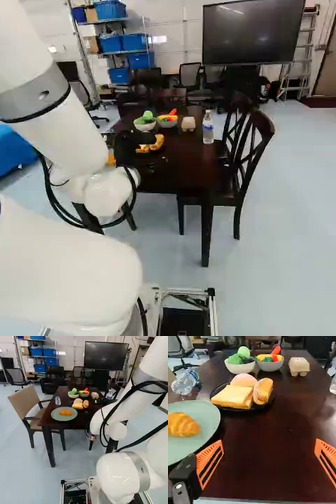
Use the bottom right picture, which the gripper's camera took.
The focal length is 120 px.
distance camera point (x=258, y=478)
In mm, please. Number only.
235
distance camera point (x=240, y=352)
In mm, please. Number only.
612
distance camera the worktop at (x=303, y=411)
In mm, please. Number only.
370
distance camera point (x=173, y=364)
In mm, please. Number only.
3261
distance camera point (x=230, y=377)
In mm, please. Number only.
629
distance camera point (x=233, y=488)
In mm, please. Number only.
229
